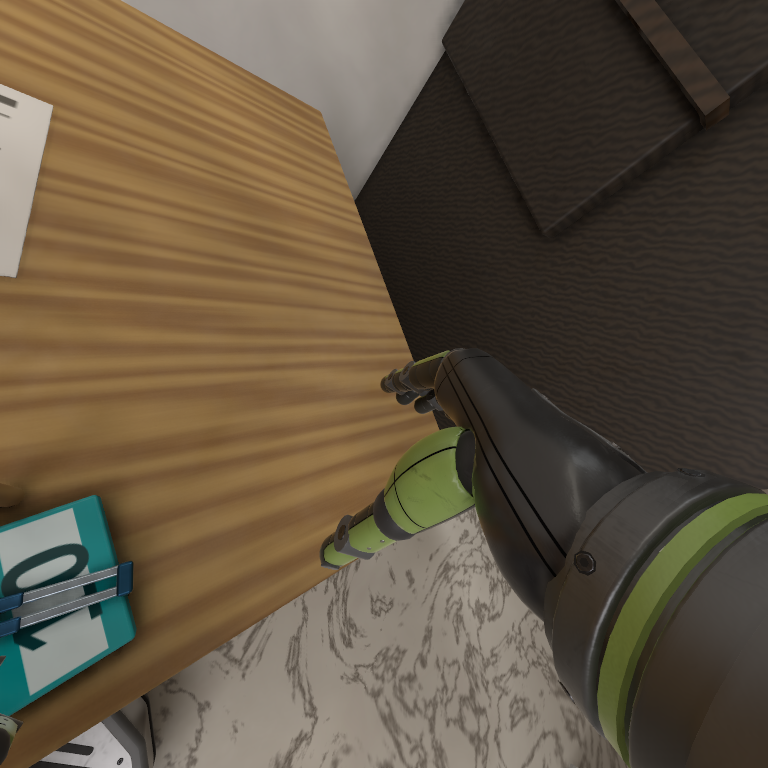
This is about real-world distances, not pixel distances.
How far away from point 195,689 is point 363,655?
0.518 m

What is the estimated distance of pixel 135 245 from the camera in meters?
0.380

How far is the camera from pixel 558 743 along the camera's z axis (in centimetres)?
134.7

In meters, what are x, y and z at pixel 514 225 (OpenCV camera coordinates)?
(0.391, -0.475, 0.855)

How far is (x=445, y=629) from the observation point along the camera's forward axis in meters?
1.223

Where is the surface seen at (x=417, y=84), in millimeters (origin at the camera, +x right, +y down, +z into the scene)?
(120, -1073, 1022)

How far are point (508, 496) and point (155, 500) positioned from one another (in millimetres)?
368

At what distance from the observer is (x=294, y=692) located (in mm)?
863

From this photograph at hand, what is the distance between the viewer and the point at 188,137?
492 millimetres

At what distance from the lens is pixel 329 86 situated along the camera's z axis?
0.946 metres

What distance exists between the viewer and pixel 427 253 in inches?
43.64

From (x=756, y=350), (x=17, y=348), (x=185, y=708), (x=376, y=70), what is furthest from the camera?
(x=376, y=70)

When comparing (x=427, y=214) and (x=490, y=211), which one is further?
(x=427, y=214)

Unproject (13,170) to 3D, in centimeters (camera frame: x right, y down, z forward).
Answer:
(-43.0, -24.8, 33.1)

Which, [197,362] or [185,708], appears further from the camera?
[185,708]

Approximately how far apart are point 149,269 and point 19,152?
179 millimetres

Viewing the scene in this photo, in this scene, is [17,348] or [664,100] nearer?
[17,348]

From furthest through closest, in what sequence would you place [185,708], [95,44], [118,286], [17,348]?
1. [185,708]
2. [95,44]
3. [118,286]
4. [17,348]

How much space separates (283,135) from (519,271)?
707mm

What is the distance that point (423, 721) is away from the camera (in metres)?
1.042

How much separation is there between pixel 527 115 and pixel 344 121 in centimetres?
66.8

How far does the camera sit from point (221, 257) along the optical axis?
446mm

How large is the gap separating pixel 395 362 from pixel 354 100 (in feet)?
3.446
